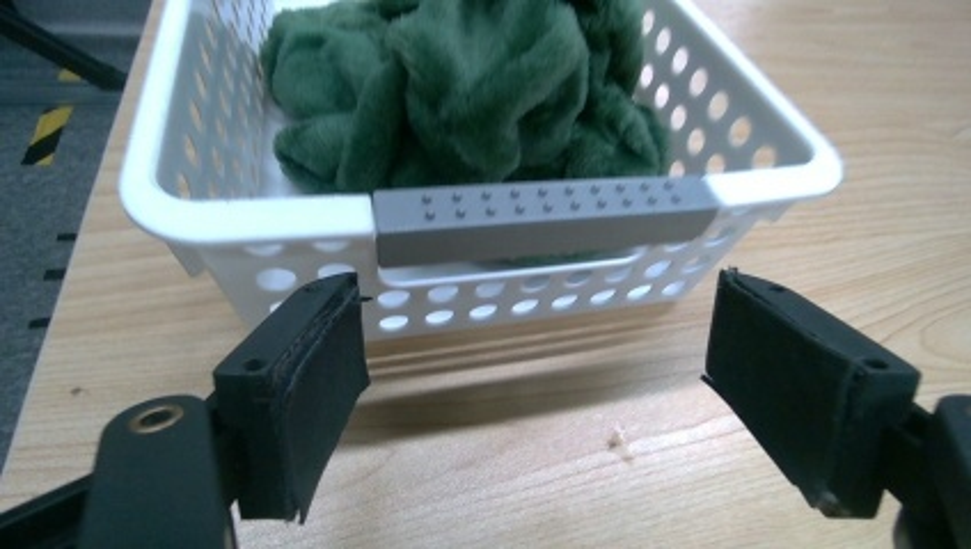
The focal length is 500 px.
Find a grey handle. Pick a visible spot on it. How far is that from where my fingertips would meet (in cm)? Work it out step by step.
Where the fingertips would meet: at (528, 307), depth ≈ 11.4 cm
Grey handle: at (546, 216), depth ≈ 10.8 cm
Ahead = object depth - fingertip depth = 10.8 - 11.4 = -0.6 cm
Right of the fingertips ≈ 0.3 cm
Down from the fingertips ≈ -2.0 cm
Total distance = √(ahead² + right² + down²) = √((-0.6)² + 0.3² + (-2.0)²) = 2.1 cm
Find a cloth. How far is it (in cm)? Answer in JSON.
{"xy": [459, 92], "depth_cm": 13.2}
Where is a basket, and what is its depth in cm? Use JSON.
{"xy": [207, 216], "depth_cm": 9.4}
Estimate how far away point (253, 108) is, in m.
0.194
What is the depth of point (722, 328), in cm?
9.5
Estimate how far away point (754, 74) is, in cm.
15.8
